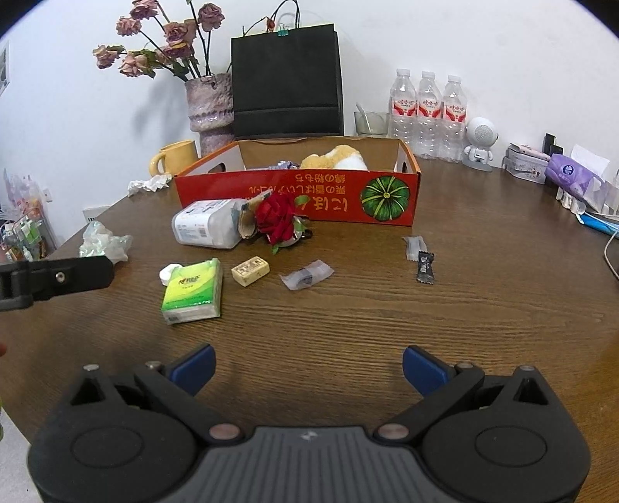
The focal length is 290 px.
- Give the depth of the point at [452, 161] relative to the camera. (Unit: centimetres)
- 62.1 centimetres
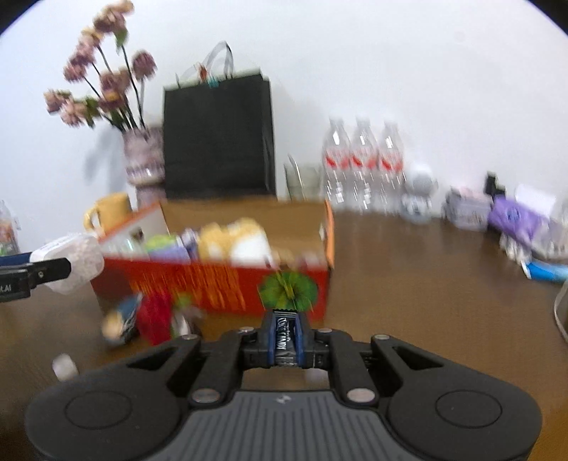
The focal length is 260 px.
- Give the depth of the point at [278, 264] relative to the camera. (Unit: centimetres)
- 24.9 centimetres
